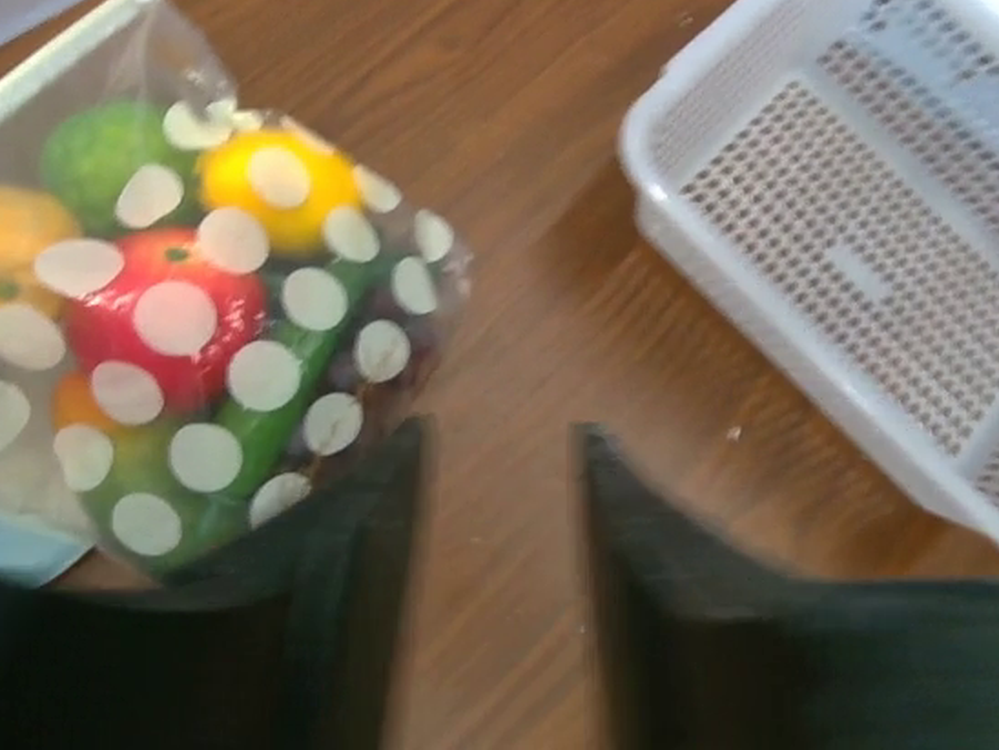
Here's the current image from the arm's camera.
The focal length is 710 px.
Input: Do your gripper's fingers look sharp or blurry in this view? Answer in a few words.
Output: Blurry, out of focus
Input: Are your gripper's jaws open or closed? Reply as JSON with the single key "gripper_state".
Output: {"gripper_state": "open"}
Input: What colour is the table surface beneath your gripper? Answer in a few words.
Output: Brown, with a wood grain
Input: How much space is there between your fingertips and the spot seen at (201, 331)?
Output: 190 mm
